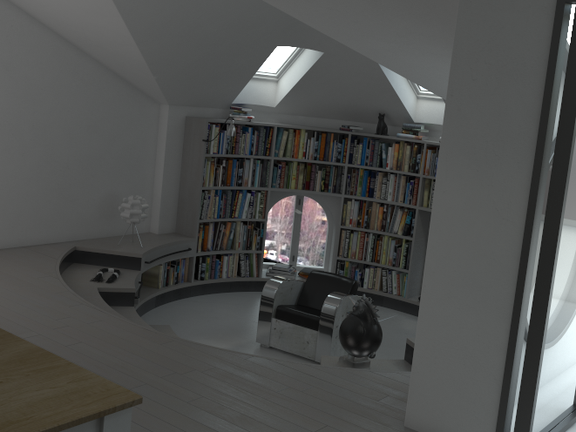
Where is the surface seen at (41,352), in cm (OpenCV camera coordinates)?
(-87, 48, 275)

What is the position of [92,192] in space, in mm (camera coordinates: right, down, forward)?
(-2056, -254, 8131)

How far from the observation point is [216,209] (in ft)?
29.5

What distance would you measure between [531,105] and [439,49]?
1172mm

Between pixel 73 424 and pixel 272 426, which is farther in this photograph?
pixel 272 426

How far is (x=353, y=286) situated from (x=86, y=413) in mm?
5402

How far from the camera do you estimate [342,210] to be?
9.41 m

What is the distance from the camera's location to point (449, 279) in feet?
13.7

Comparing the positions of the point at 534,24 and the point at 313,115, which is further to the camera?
the point at 313,115

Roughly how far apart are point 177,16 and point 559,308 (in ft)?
61.8

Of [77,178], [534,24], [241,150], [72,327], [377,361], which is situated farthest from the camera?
[241,150]

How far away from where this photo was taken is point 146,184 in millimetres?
8715

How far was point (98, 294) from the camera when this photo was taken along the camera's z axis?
6.86m

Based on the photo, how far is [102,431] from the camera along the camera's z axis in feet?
7.87

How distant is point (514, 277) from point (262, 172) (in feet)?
18.4

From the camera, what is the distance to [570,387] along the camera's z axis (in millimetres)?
12570

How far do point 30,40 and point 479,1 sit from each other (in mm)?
4756

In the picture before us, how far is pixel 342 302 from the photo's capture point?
7141mm

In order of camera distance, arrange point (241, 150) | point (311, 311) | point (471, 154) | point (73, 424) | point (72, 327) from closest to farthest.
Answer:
point (73, 424), point (471, 154), point (72, 327), point (311, 311), point (241, 150)

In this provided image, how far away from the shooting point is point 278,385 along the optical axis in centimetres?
479

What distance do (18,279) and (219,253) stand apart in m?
3.02

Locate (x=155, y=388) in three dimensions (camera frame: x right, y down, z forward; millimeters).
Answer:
(-770, 1003, 4546)

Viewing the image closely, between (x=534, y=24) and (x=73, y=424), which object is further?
(x=534, y=24)
